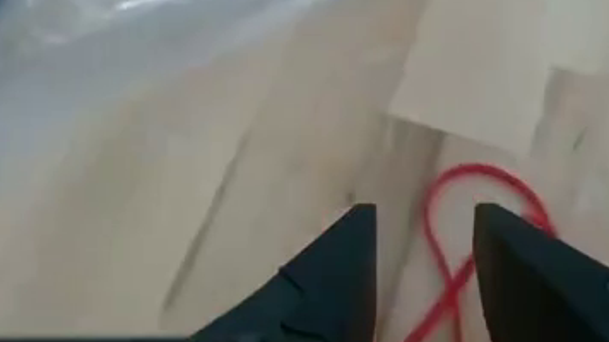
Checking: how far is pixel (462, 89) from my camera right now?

About 6.4 in

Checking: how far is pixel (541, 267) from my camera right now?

About 2.9 in

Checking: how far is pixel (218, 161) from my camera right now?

About 6.6 in

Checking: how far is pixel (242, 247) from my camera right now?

About 6.3 in

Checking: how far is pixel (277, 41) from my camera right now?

About 7.0 in

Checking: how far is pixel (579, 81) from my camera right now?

About 6.2 in

